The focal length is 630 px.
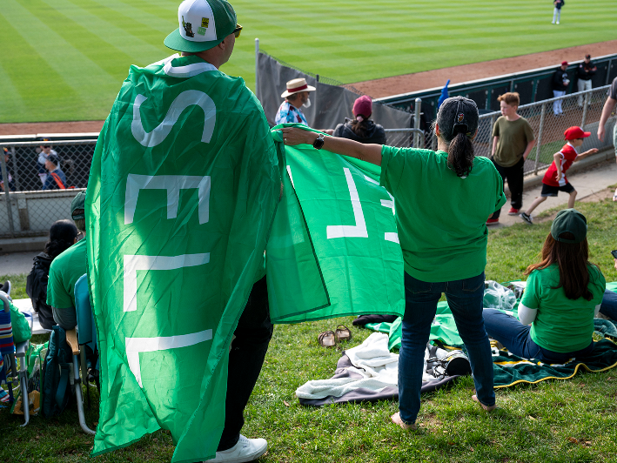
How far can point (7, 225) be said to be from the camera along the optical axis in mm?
9308

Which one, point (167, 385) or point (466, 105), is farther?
point (466, 105)

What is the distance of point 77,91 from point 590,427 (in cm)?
2238

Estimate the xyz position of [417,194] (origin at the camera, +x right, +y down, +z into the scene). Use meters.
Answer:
(0.57, -0.19, 3.31)

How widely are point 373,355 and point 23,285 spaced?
472 centimetres

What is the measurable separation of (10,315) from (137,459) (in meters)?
1.32

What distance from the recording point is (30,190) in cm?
986

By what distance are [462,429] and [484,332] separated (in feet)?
1.91

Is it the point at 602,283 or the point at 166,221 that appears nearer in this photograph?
the point at 166,221

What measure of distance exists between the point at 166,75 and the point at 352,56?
2836 centimetres

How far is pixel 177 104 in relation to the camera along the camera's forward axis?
272cm

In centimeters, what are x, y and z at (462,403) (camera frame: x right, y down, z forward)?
(98, 109, 399)

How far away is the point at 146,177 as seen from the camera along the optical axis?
2744 millimetres

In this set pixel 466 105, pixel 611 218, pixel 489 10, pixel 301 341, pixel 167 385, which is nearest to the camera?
pixel 167 385

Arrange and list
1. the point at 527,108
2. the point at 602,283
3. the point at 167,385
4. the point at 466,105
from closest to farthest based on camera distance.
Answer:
the point at 167,385
the point at 466,105
the point at 602,283
the point at 527,108

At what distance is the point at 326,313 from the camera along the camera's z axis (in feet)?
10.1

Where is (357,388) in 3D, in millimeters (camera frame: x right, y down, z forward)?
(333, 1072, 4325)

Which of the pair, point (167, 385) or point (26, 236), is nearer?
point (167, 385)

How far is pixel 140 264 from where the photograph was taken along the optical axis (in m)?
2.76

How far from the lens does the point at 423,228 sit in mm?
3379

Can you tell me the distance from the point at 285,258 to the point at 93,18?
3780 cm

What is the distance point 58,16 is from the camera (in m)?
36.3

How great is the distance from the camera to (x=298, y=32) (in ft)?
116
